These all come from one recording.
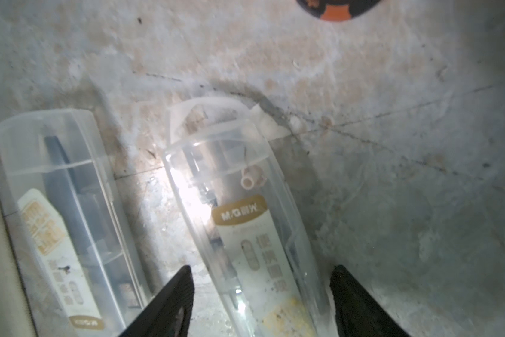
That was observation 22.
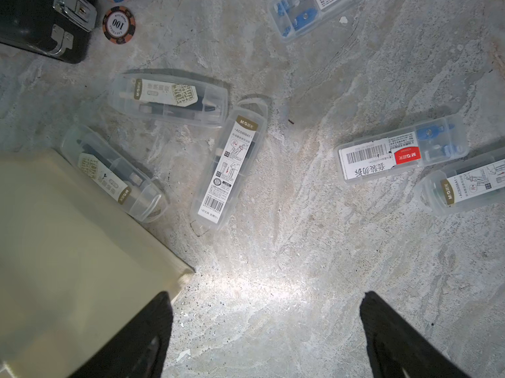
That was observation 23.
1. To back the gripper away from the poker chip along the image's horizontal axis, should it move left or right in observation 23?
Right.
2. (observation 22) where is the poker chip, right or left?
Right.
